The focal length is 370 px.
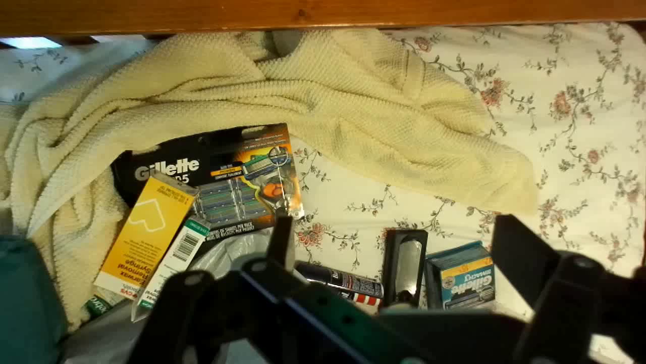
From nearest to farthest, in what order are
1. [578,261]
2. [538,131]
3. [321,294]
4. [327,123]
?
[321,294], [578,261], [327,123], [538,131]

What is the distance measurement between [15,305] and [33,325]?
0.033 m

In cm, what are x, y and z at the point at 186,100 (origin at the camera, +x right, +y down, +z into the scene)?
(-15.0, -9.0, 39.9)

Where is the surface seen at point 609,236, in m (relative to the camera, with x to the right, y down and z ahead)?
(0.487, 0.089, 0.635)

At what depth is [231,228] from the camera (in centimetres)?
45.1

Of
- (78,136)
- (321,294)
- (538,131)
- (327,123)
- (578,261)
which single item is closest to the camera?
(321,294)

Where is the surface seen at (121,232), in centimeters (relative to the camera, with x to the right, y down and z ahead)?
(-20.9, 4.9, 38.0)

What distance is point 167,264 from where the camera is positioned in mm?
388

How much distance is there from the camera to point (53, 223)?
37.1 cm

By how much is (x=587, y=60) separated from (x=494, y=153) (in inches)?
9.00

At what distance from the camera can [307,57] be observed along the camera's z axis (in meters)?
0.411

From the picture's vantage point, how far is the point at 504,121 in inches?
21.63

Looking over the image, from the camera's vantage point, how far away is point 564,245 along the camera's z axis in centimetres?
61.5

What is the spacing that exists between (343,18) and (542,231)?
0.463 metres

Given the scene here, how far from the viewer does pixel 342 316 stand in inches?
3.41

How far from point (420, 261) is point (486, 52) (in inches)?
12.34

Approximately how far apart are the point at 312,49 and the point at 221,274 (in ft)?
0.912

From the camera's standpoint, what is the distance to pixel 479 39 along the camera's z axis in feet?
1.711

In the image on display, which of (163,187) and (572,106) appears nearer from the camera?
(163,187)

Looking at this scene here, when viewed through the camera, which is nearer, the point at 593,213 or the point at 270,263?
the point at 270,263

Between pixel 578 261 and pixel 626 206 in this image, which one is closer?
pixel 578 261

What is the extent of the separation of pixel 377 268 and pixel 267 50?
0.330 meters

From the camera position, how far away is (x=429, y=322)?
0.306ft
